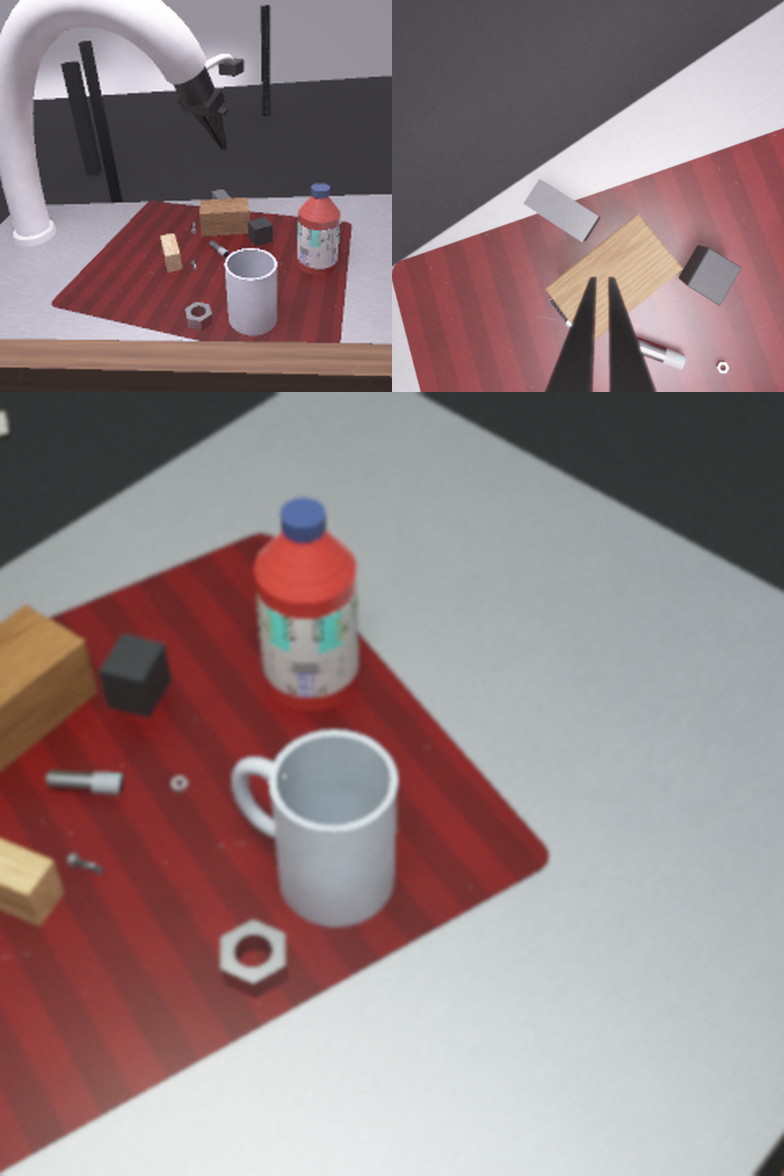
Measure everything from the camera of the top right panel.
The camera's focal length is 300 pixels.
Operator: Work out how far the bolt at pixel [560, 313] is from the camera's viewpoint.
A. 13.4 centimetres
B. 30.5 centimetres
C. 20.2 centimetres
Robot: B
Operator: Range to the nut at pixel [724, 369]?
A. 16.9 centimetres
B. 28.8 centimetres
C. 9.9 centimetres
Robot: B
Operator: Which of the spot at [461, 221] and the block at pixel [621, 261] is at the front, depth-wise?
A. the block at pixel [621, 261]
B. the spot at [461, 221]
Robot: A
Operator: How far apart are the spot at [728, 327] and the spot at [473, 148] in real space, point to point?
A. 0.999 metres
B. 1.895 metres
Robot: A
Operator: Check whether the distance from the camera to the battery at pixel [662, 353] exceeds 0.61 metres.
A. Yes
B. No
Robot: B
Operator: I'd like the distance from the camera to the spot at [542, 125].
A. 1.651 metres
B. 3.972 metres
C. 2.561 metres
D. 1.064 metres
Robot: D
